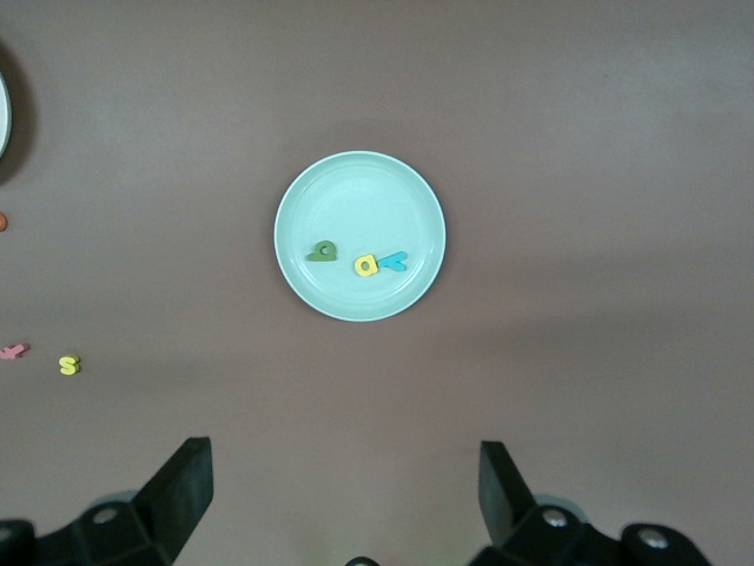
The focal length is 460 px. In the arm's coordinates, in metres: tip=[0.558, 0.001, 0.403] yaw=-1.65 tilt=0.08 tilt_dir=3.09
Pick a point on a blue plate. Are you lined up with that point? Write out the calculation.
Blue plate: pixel (359, 224)
Going straight down, the gripper lands at: (366, 269)
Error right in the picture ≈ -0.007 m
Error up in the picture ≈ 0.055 m
Picture right, in the arm's axes = (cos(yaw), sin(yaw)) = (cos(-1.65), sin(-1.65)) = (-0.079, -0.997)
Picture up, in the arm's axes = (-sin(yaw), cos(yaw)) = (0.997, -0.079)
Move = error right · picture right + error up · picture up = -0.007 · (-0.079, -0.997) + 0.055 · (0.997, -0.079) = (0.055, 0.003) m
New position = tip + move = (0.558, 0.001) + (0.055, 0.003) = (0.613, 0.004) m
Distance to move = √(0.055² + 0.003²) = 0.055 m
Lined up (within 0.02 m)? 0.055 ≥ 0.02, so no
